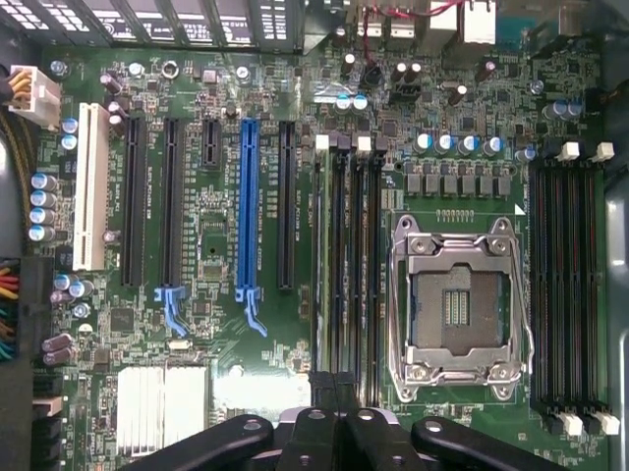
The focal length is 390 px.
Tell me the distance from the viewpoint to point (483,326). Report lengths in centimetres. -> 21.6 centimetres
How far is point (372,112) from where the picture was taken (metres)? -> 0.221 metres
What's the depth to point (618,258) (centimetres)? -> 22.0 centimetres
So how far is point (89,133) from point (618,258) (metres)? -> 0.300 metres
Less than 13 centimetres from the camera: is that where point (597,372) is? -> nope
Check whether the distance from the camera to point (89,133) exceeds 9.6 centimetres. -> yep
